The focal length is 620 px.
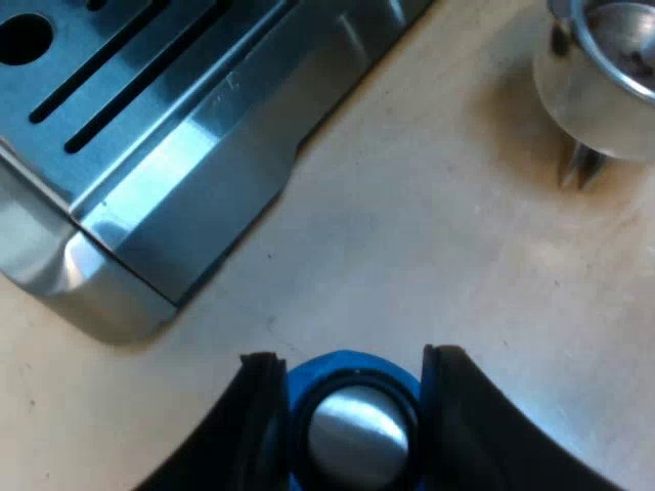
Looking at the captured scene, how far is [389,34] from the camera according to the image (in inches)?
8.63

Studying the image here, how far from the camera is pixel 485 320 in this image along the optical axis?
0.690 ft

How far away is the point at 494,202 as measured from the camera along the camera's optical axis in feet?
0.738

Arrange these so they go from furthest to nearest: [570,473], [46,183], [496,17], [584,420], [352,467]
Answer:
1. [496,17]
2. [584,420]
3. [46,183]
4. [352,467]
5. [570,473]

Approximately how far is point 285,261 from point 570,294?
0.099m

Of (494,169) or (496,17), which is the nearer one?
(494,169)

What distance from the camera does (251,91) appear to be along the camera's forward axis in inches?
7.26

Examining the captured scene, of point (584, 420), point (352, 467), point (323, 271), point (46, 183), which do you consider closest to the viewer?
point (352, 467)

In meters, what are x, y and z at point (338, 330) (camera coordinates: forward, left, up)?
(0.212, -0.001, -0.024)

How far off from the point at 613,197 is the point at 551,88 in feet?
0.190

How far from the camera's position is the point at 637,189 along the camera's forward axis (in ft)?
0.734

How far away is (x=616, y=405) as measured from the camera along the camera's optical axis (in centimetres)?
19.9

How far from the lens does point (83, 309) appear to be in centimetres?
17.6

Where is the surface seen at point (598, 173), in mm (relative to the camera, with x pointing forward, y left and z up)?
(220, -92, 31)

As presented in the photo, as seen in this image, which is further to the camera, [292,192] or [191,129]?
[292,192]

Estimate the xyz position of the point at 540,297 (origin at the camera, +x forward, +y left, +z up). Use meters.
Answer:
(0.212, -0.070, -0.012)

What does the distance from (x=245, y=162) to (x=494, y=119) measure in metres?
0.101

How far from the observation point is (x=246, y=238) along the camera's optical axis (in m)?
0.225

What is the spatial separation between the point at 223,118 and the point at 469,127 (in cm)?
10.0

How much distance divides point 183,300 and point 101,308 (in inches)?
1.70

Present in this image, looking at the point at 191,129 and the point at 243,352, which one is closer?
the point at 191,129

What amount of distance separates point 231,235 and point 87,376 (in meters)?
0.069

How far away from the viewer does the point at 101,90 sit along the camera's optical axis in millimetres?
181
